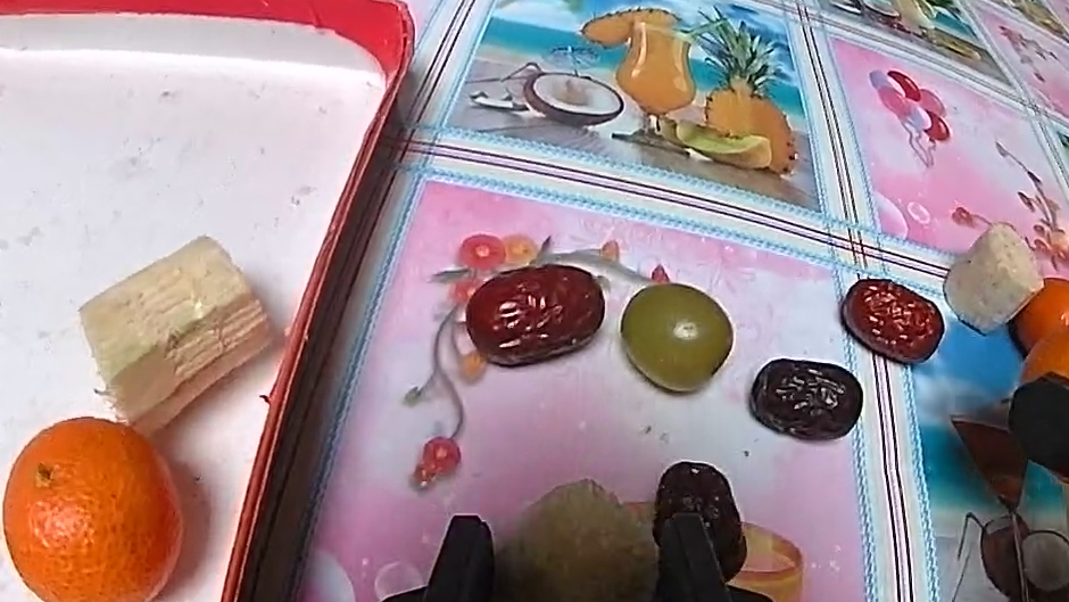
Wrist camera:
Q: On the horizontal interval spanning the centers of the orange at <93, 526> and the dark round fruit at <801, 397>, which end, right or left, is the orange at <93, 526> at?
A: left
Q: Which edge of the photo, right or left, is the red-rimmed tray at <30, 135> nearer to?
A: left
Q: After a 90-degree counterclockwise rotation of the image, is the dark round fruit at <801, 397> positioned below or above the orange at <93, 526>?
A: above
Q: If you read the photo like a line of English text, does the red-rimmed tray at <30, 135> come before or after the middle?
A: before
